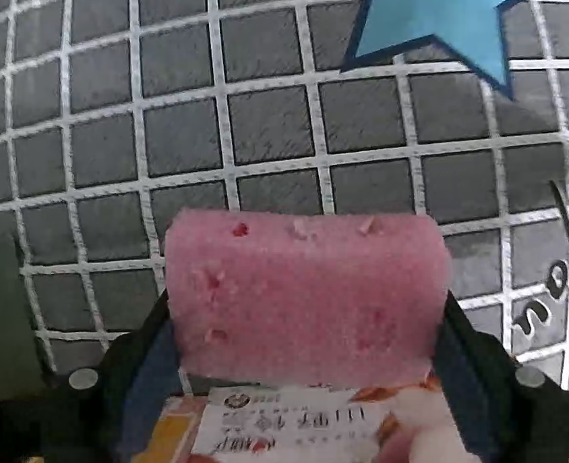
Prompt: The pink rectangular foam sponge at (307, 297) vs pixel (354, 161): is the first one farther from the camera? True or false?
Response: false

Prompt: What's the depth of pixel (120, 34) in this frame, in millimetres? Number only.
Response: 185

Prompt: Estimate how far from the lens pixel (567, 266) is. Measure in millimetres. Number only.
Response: 184

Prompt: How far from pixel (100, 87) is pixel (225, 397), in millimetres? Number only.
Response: 168

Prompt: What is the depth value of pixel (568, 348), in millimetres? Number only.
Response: 191

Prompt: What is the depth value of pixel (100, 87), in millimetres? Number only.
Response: 189

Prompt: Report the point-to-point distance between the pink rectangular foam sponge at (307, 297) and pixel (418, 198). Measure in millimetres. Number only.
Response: 110

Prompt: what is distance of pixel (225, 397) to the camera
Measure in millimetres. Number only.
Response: 194

